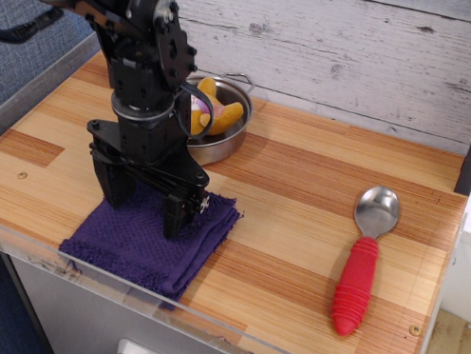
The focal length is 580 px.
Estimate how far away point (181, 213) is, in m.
0.40
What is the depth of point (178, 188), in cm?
39.2
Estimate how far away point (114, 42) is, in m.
0.35
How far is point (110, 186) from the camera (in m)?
0.43
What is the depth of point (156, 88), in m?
0.35
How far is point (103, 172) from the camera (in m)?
0.42
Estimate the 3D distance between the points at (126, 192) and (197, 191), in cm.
8.5
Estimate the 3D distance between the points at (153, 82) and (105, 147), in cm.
9.1
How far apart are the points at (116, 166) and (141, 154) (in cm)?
4.5
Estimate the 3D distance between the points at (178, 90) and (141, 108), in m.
0.03
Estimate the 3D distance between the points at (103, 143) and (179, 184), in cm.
7.0
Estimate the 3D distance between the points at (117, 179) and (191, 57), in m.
0.12
